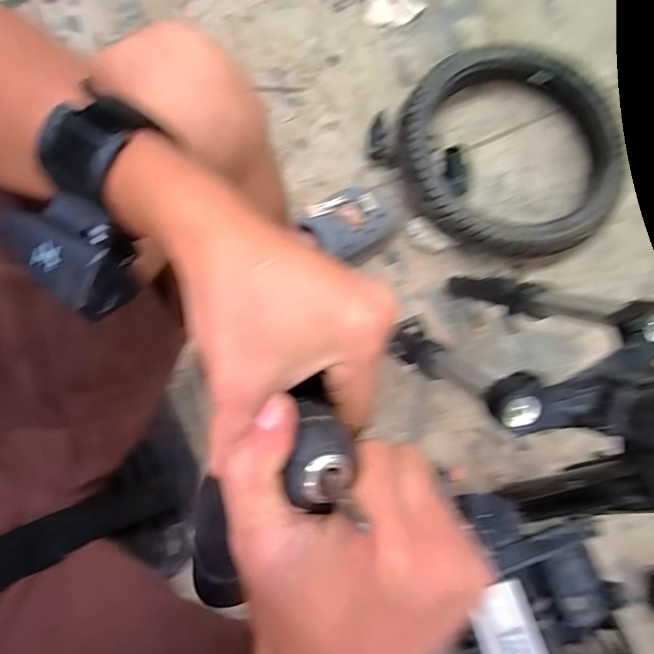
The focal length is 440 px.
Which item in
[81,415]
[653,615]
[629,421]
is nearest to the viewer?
[629,421]

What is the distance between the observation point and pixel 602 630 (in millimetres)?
607

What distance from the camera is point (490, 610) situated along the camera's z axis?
22.37 inches

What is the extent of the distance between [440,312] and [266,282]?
57.3cm

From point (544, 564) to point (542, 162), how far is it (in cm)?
63.2

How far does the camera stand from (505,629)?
1.849ft

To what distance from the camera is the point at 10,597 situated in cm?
28.9

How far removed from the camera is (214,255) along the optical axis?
0.180 m

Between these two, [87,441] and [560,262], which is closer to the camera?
[87,441]

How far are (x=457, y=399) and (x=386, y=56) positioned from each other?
612mm

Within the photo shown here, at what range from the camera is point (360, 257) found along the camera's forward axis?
719mm

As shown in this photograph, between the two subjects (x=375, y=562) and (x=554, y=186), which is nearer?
(x=375, y=562)

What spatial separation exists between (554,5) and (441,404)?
771 millimetres

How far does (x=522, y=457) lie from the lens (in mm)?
668

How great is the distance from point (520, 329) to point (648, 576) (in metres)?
0.394

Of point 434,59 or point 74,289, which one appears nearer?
point 74,289

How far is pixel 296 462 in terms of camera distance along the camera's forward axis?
16.1cm

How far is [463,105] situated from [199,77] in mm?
643

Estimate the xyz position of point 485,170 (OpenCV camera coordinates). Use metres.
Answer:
(0.272, -0.268, 0.757)

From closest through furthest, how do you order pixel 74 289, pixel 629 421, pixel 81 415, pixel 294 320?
1. pixel 294 320
2. pixel 74 289
3. pixel 629 421
4. pixel 81 415

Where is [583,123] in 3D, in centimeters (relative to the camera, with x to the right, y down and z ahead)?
(44.2, -35.1, 76.0)

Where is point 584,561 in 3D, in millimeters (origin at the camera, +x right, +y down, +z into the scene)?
(342, 311, 585)

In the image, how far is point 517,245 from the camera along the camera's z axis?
67.4cm
